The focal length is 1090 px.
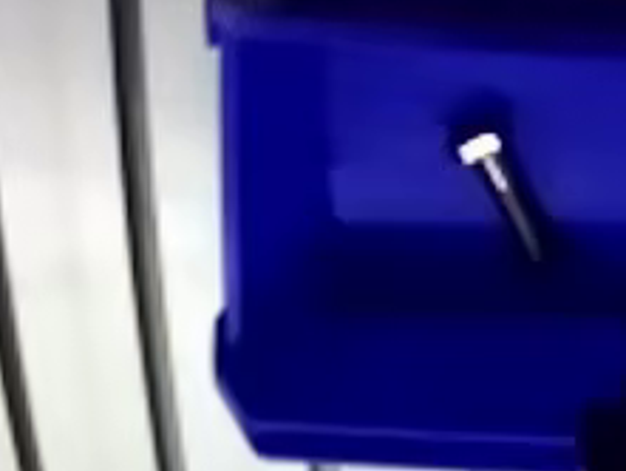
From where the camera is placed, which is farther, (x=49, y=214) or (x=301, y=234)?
(x=49, y=214)

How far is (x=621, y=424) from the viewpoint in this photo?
0.156 metres

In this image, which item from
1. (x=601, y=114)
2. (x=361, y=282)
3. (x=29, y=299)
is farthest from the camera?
(x=29, y=299)

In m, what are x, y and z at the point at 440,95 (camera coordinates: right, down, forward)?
(0.034, -0.037, 0.287)

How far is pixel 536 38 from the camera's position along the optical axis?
21.5 centimetres

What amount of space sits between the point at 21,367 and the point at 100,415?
0.103 ft

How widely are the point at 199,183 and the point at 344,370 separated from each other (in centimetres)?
7.1

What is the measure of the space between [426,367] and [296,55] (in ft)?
0.283

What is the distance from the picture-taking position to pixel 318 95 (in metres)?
0.288

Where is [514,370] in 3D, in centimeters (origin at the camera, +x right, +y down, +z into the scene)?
(5.1, 3.4, 27.2)

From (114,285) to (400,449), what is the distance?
116 mm

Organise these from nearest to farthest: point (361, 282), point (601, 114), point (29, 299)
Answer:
point (601, 114), point (361, 282), point (29, 299)

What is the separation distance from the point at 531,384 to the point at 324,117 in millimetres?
90

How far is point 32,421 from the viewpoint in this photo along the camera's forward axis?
351 mm

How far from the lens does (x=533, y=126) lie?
11.27 inches

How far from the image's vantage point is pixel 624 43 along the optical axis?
21.2cm

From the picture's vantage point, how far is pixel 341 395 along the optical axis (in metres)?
0.263

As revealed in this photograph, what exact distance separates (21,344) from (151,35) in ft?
0.352

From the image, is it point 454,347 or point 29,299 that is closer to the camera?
point 454,347

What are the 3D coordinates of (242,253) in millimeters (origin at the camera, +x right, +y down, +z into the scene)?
(-18, 5, 278)

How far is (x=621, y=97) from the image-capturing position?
0.280 metres

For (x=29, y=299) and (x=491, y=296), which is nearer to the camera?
(x=491, y=296)

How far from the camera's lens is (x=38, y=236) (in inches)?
12.69
